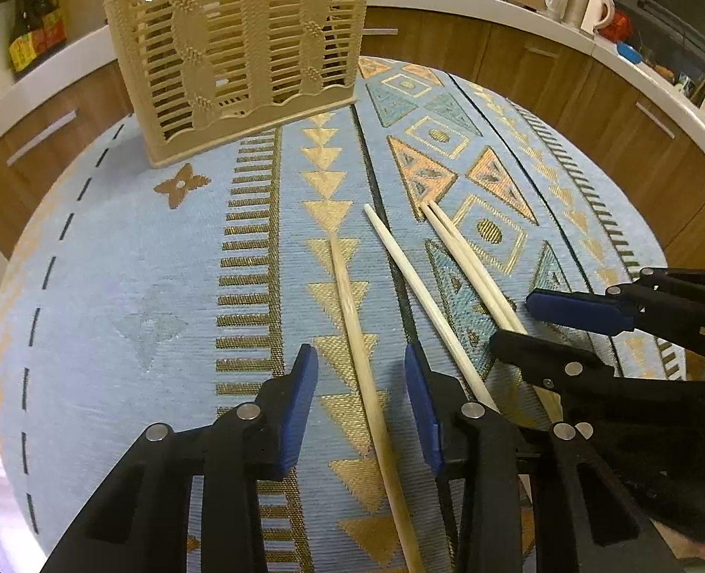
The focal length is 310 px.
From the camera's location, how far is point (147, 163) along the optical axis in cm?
19.2

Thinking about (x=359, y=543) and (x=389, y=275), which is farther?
(x=389, y=275)

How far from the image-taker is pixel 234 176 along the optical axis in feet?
0.612

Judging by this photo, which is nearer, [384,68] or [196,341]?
[196,341]

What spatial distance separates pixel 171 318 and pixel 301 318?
0.067 meters

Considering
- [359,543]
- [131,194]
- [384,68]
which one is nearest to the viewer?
[359,543]

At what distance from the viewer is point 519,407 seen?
125 mm

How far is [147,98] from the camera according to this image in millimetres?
143

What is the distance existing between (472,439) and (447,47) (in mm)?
613

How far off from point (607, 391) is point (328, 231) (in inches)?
5.94

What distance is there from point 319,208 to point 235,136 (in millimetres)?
102

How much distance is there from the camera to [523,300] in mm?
155

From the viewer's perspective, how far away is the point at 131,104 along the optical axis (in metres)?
0.280

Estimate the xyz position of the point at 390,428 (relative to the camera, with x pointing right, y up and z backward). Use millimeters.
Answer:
(15, -60, -120)

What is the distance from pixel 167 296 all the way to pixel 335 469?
11.6 centimetres

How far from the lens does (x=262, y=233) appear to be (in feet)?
0.538

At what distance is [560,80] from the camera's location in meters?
0.573

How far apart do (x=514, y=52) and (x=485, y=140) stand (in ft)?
1.673

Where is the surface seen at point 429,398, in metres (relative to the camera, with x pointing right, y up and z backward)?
(0.022, -0.033, -0.085)

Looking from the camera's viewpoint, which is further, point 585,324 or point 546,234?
point 546,234

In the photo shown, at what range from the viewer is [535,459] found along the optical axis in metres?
0.061

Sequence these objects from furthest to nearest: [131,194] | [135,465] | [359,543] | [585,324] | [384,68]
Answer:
[384,68] → [131,194] → [585,324] → [359,543] → [135,465]

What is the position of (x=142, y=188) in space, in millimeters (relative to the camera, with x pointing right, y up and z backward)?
(-152, 69, -179)
